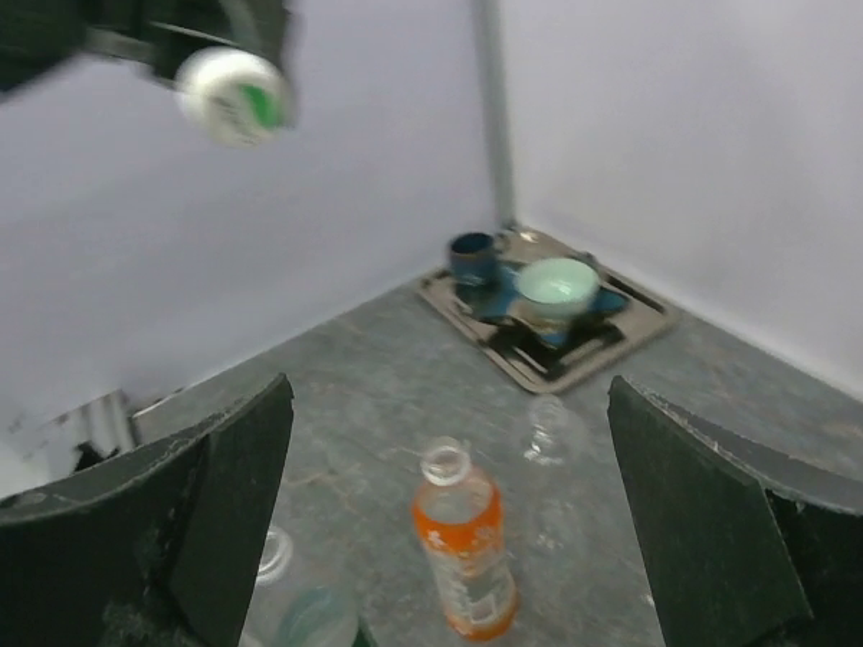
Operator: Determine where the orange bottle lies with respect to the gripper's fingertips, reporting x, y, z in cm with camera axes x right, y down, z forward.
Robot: (0.2, 10.6, 22.6)
